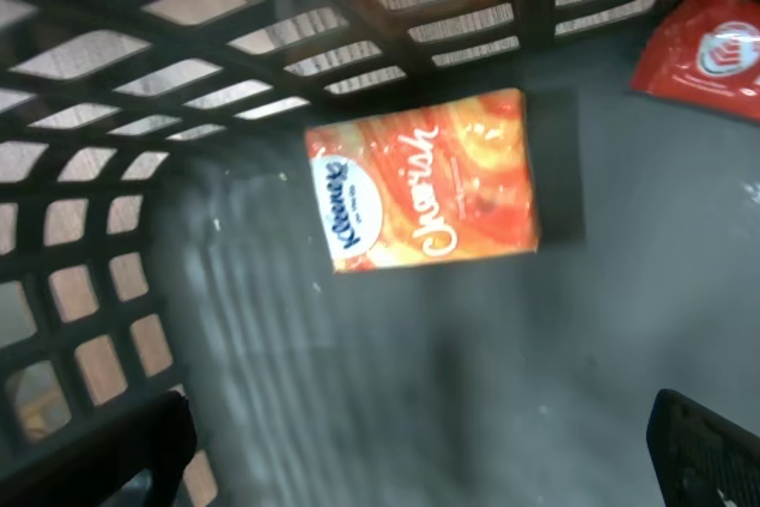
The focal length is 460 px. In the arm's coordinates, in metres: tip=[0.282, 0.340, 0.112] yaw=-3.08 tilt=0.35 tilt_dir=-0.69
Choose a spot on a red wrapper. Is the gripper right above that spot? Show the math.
Red wrapper: pixel (735, 61)
Going straight down, the gripper lands at: (478, 291)
Error right in the picture ≈ 0.073 m
Error up in the picture ≈ 0.079 m
Picture right, in the arm's axes = (cos(yaw), sin(yaw)) = (cos(-3.08), sin(-3.08)) = (-0.998, -0.062)
Picture up, in the arm's axes = (-sin(yaw), cos(yaw)) = (0.062, -0.998)
Move = error right × picture right + error up × picture up = 0.073 × (-0.998, -0.062) + 0.079 × (0.062, -0.998) = (-0.068, -0.083) m
Goal = tip + move = (0.282, 0.340) + (-0.068, -0.083) = (0.214, 0.257) m
Distance to move = √((-0.068)² + (-0.083)²) = 0.107 m
Lined up (within 0.02 m)? 0.107 ≥ 0.02, so no
